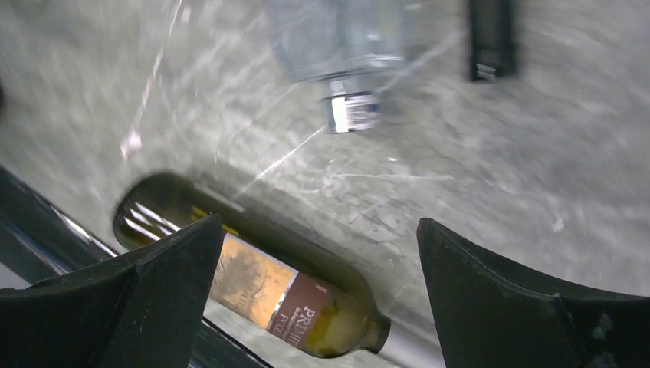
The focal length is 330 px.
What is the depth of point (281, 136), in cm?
27.4
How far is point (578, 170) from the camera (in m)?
0.228
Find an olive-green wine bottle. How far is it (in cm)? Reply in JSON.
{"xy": [285, 284], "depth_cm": 23.0}
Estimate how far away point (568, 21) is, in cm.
20.7
